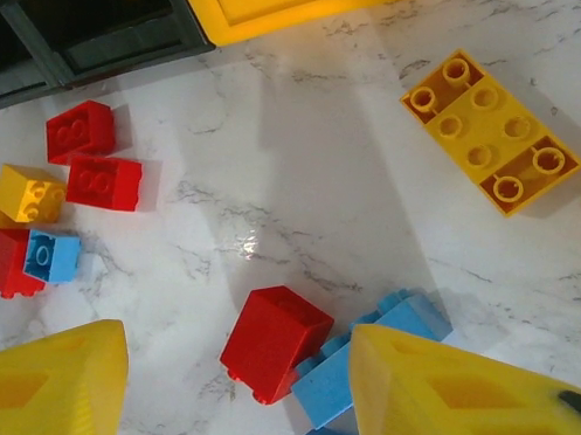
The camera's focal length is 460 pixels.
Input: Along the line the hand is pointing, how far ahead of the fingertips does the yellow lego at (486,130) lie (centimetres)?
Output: Roughly 10cm.
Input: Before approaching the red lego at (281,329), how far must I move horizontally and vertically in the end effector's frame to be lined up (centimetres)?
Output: 2cm right, 7cm down.
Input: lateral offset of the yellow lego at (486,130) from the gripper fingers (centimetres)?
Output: 9cm right.
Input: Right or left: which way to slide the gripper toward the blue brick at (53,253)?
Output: Left.
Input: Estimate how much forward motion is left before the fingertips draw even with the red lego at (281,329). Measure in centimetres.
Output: Roughly 8cm.
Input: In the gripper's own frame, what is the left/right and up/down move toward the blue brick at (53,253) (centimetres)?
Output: 12cm left, 11cm down.
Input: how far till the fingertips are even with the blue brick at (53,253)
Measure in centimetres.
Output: Roughly 18cm.
